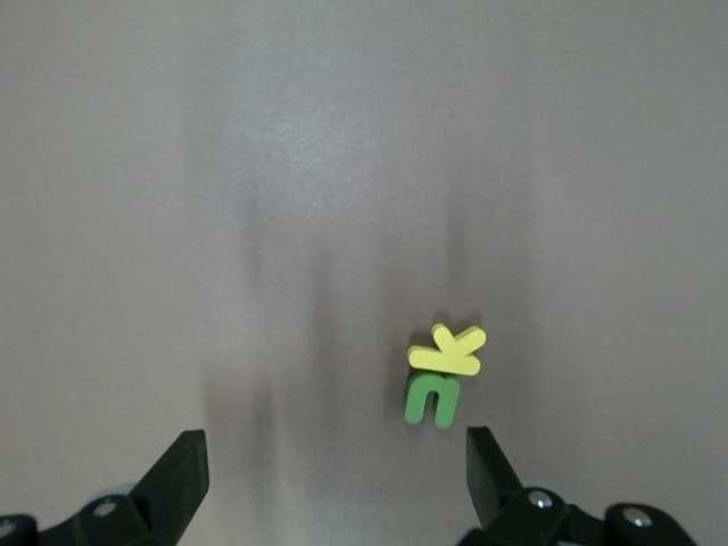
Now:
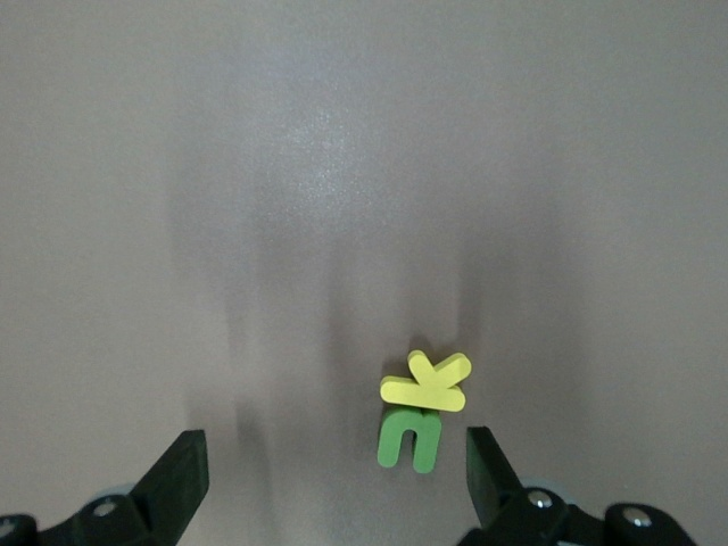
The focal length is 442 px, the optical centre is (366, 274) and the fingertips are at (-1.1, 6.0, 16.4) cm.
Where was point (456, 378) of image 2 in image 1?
[473, 347]
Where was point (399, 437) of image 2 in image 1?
[424, 397]
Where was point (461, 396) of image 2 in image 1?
[476, 362]
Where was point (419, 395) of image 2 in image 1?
[441, 361]
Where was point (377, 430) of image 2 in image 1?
[404, 392]
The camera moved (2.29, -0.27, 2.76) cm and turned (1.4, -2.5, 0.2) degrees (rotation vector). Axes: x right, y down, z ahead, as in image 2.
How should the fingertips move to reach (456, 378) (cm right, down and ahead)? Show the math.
In image 1: (473, 347)
Lens distortion: small
Corrected for the turn = (473, 347) rotated by (-1.4, 2.5, -0.2) degrees = (494, 359)
Disparity in x = 494 - 456 = 38 px
Pixels from centre = 494 - 366 = 128 px
Depth = (focal length × move right - pixels from centre × move ahead) / disparity = (442 × 2.29 - 128 × 2.76) / 38 = (1012.18 - 353.28) / 38 = 658.9 / 38 = 17.3 cm
Right of the camera = (x - centre x) × depth / focal length = (456 - 366) × 17.3 / 442 = 3.5 cm
Down from the camera = (y - centre y) × depth / focal length = (378 - 274) × 17.3 / 442 = 4.1 cm
From the fingertips = (right, down, depth) - fingertips = (3.5, 4.1, 17.3) - (-1.1, 6.0, 16.4) = (4.6, -1.9, 0.9) cm
Between the fingers? maybe
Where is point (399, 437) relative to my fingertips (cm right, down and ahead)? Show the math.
In image 1: (424, 397)
Lens distortion: small
Corrected for the turn = (424, 397) rotated by (-1.4, 2.5, -0.2) degrees = (445, 409)
Disparity in x = 445 - 399 = 46 px
Pixels from centre = 445 - 366 = 79 px
Depth = (focal length × move right - pixels from centre × move ahead) / disparity = (442 × 2.29 - 79 × 2.76) / 46 = (1012.18 - 218.04) / 46 = 794.14 / 46 = 17.3 cm
Right of the camera = (x - centre x) × depth / focal length = (399 - 366) × 17.3 / 442 = 1.3 cm
Down from the camera = (y - centre y) × depth / focal length = (437 - 274) × 17.3 / 442 = 6.4 cm
From the fingertips = (right, down, depth) - fingertips = (1.3, 6.4, 17.3) - (-1.1, 6.0, 16.4) = (2.4, 0.4, 0.9) cm
Between the fingers? maybe
